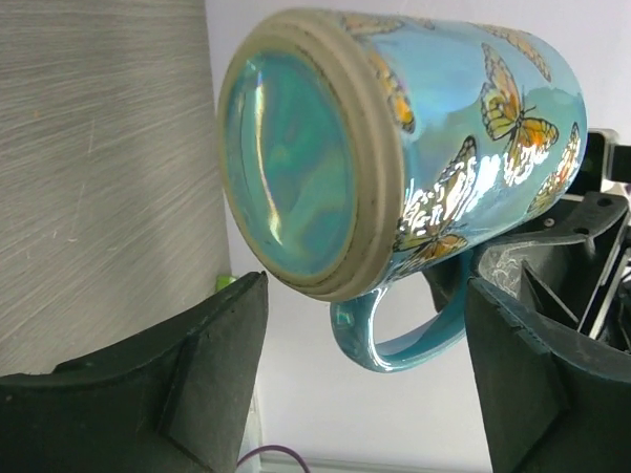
Dragging both straight at the camera, does the blue handle reach it after the mug?
Answer: yes
With one ping from a sonar on the camera, would it pick up the echo off the mug after the one off the blue handle?
Answer: no
Discarding the one that sits higher in the picture, which of the blue handle or the mug is kept?
Answer: the blue handle
